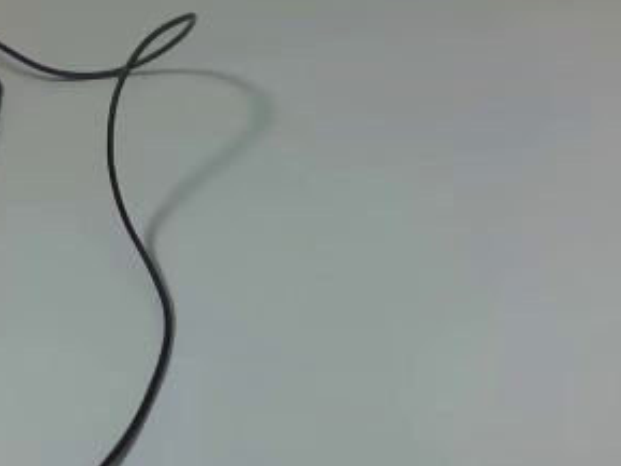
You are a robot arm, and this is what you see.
distance from camera to the point at x=157, y=183?
Answer: 50.8 centimeters
Do you think the point at x=261, y=181 or the point at x=50, y=376 is closer to the camera?
Answer: The point at x=50, y=376
Say whether the point at x=140, y=303 is located less than 70 centimeters from the camera that shot this. Yes or no?
Answer: Yes
What depth would a depth sensor at the camera report for the point at x=207, y=181?
Answer: 50.9 centimeters
Does the point at x=411, y=224 lie beyond 30 centimeters of the camera? Yes or no?
Answer: Yes
